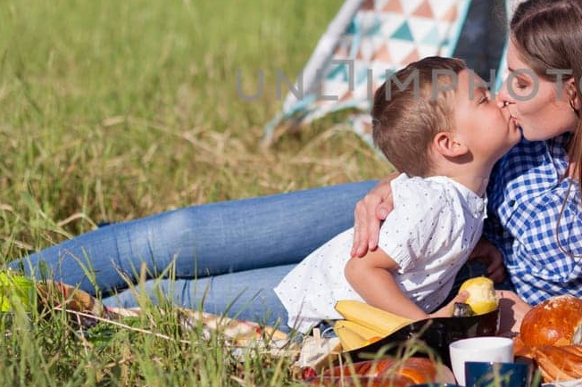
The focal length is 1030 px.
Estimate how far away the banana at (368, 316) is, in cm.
210.2
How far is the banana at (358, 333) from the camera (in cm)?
210.0
